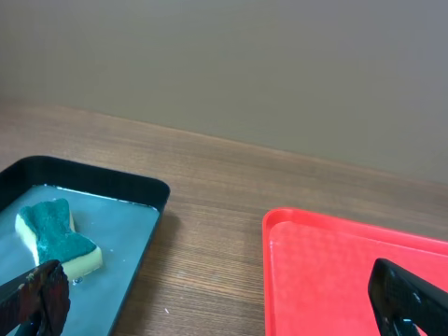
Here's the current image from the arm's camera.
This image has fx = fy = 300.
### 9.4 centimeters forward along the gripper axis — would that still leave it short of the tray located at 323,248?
yes

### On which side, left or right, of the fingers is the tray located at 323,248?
right

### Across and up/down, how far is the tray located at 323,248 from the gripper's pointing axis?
13.2 centimeters to the right, then 18.6 centimeters down

